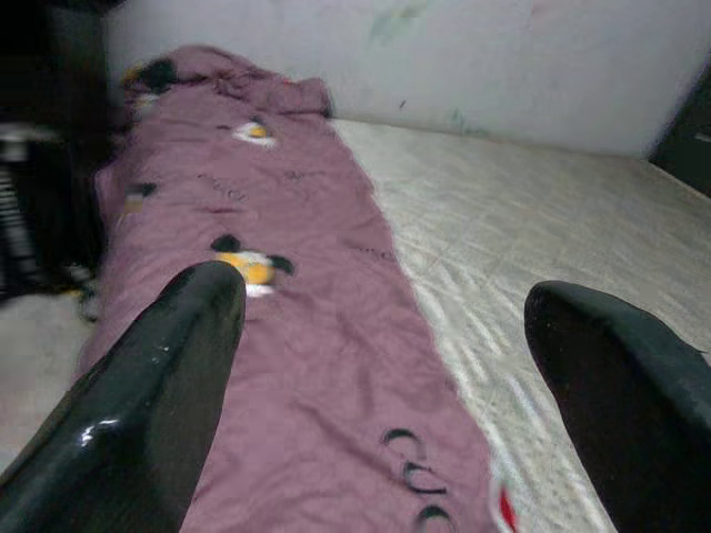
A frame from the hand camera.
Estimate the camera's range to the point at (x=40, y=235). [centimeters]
94.9 centimeters
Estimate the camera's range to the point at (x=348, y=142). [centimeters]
116.3 centimeters
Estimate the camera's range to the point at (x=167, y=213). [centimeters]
71.6 centimeters
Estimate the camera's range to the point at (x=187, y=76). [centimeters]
106.1 centimeters
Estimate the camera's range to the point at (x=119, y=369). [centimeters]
6.2 centimeters
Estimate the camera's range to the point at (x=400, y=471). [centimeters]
43.7 centimeters
